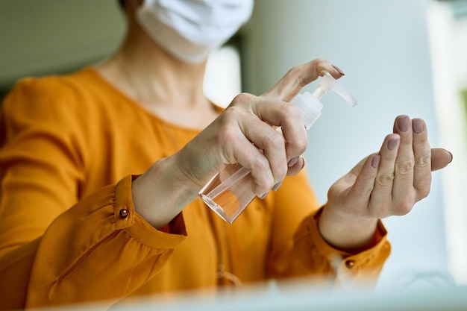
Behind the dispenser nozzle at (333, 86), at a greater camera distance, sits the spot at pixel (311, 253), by 211 mm.
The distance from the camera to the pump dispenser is 782 mm.
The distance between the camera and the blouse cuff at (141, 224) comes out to 794 mm.
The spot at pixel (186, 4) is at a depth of 1135 mm.
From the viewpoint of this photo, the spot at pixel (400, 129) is 774 mm away.
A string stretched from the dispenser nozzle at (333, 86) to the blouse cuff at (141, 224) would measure 195 mm.
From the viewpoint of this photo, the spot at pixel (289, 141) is 744 mm away.
